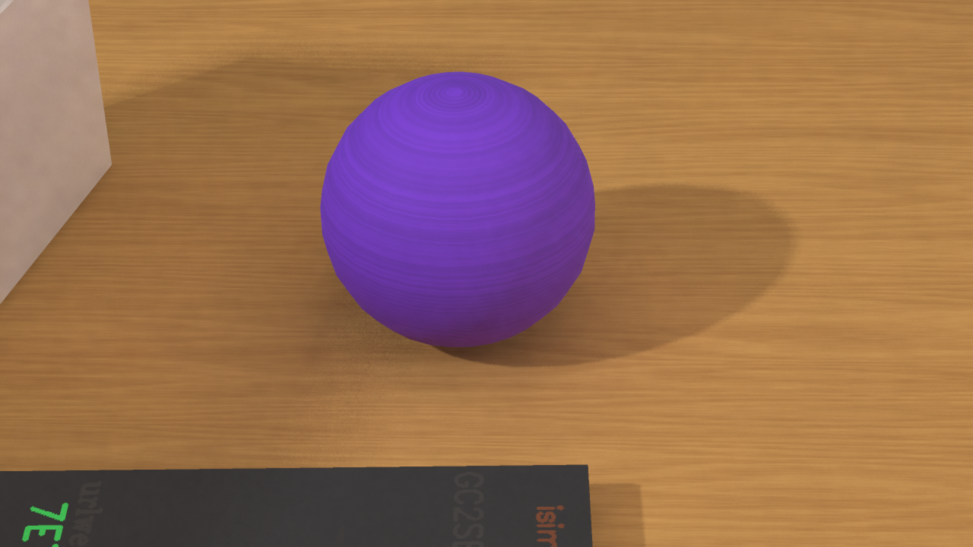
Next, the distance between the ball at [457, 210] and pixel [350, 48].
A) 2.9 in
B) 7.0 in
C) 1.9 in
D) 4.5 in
B
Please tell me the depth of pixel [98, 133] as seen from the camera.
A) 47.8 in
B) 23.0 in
B
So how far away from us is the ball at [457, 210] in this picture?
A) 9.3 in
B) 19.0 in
B
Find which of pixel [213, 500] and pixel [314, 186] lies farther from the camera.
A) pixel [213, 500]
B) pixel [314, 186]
B
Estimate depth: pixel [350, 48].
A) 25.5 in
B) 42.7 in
A
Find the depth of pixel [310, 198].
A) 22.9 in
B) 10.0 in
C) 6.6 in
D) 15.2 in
A
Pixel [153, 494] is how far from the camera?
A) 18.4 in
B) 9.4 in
A
